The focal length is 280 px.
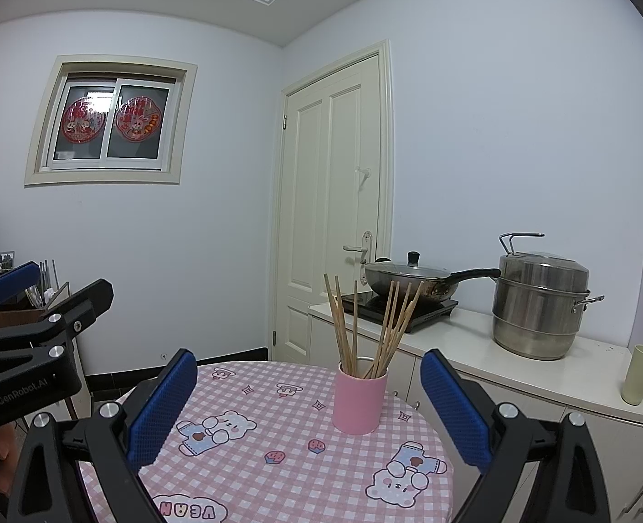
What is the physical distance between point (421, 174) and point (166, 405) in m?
1.20

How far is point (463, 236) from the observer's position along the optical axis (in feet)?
3.18

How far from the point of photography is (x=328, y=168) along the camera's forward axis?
1.52 m

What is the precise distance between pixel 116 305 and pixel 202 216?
77.3 centimetres

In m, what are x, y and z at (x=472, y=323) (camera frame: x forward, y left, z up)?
(0.790, -0.482, -0.190)

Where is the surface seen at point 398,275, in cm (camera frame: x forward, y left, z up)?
(76.4, -21.3, -3.8)

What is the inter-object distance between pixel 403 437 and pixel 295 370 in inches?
11.86

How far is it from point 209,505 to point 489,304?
1014mm

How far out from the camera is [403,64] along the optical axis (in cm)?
108.3

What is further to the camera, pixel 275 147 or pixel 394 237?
pixel 275 147

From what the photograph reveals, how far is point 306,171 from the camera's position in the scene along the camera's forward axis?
1674 millimetres

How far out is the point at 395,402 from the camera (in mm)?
480

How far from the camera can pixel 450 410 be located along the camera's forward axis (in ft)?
0.28

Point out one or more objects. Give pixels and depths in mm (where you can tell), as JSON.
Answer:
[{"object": "steel steamer pot", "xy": [537, 302], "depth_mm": 496}, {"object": "lidded wok", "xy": [409, 280]}, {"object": "white counter", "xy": [514, 366], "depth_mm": 475}, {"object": "pink cup", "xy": [359, 401], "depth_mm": 379}, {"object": "pale green cup", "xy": [639, 375]}, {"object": "round table", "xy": [273, 489], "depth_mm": 259}]

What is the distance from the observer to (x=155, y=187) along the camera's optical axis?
142.5 cm

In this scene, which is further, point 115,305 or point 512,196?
point 115,305

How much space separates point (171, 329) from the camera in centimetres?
156.7
